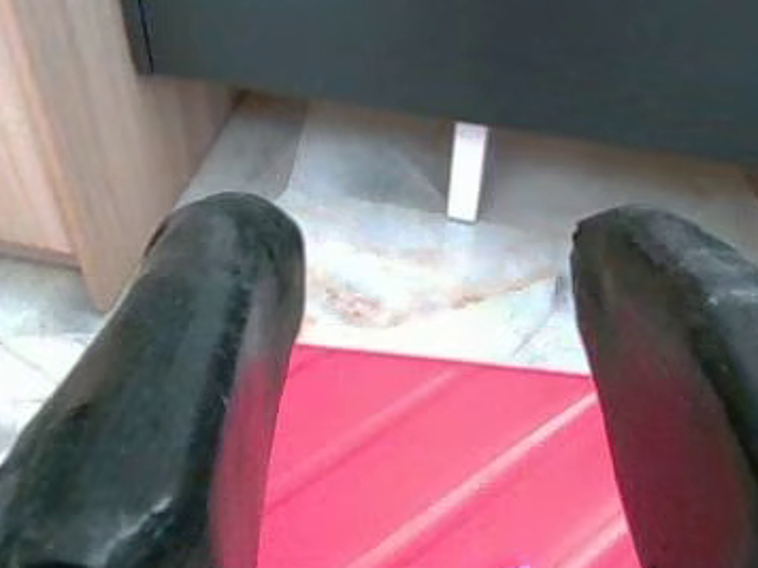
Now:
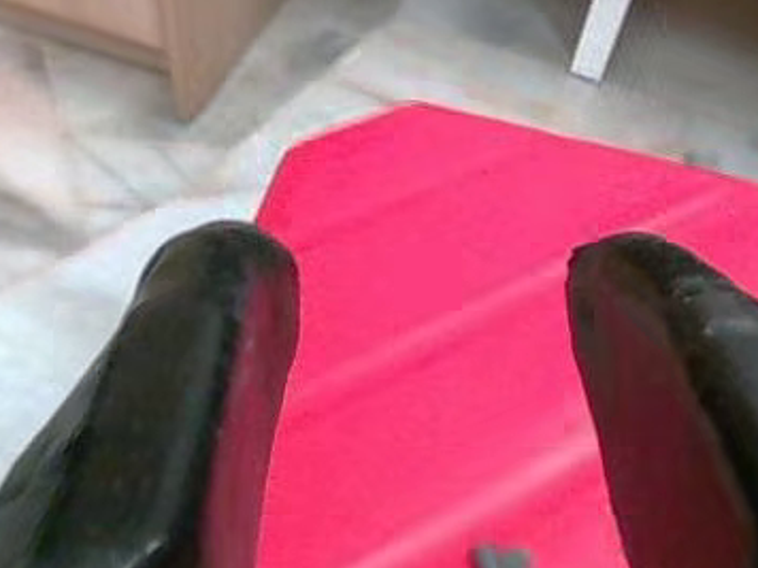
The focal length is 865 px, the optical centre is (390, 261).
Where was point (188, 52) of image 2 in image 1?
[97, 252]
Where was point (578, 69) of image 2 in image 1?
[453, 214]
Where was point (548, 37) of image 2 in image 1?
[425, 188]
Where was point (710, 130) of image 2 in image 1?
hidden
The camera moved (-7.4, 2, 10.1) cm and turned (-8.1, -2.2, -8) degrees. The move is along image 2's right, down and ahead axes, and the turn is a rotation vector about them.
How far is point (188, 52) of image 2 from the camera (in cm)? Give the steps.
Match in image 1: (97, 252)
Lens distortion: small
Corrected for the turn = (97, 252) rotated by (8.1, 2.2, 8) degrees = (142, 91)
Shift in x = 142 - 188 = -46 px
Pixels from centre = 142 - 390 = -248 px
Depth = (focal length * move right - pixels from centre * move ahead) / shift = (865 * (-7.4) - (-248) * 10.1) / (-46) = (-6401 - (-2504.8)) / (-46) = -3896.2 / (-46) = 84.7 cm
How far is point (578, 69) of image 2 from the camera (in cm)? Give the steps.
Match in image 1: (453, 214)
Lens distortion: small
Corrected for the turn = (453, 214) rotated by (8.1, 2.2, 8) degrees = (503, 101)
Shift in x = 503 - 578 = -75 px
Pixels from centre = 503 - 390 = 113 px
Depth = (focal length * move right - pixels from centre * move ahead) / shift = (865 * (-7.4) - 113 * 10.1) / (-75) = (-6401 - 1141.3) / (-75) = -7542.3 / (-75) = 100.6 cm
